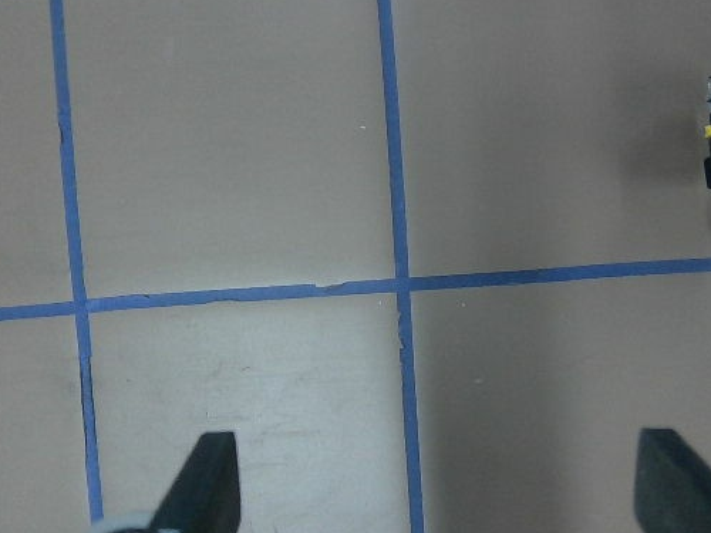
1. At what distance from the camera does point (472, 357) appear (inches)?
around 18.7 in
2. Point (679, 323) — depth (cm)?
around 46.4 cm
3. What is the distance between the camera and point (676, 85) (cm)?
around 46.2 cm
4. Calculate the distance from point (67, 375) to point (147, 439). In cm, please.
around 7.5 cm
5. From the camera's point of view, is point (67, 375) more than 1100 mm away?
no
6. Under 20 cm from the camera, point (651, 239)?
no
